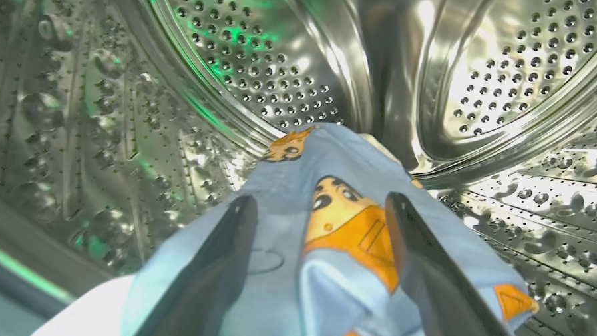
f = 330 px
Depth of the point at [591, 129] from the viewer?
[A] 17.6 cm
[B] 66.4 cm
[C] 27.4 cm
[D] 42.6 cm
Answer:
[C] 27.4 cm
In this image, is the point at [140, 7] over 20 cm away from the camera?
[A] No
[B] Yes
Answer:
[B] Yes
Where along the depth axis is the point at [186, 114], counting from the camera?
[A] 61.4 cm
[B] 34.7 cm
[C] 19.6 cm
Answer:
[B] 34.7 cm
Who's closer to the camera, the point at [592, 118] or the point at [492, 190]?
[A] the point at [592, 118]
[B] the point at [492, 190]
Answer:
[A] the point at [592, 118]
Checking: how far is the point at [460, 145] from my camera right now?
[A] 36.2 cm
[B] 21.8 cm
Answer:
[A] 36.2 cm
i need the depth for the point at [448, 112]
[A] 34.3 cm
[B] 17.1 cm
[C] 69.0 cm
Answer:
[A] 34.3 cm
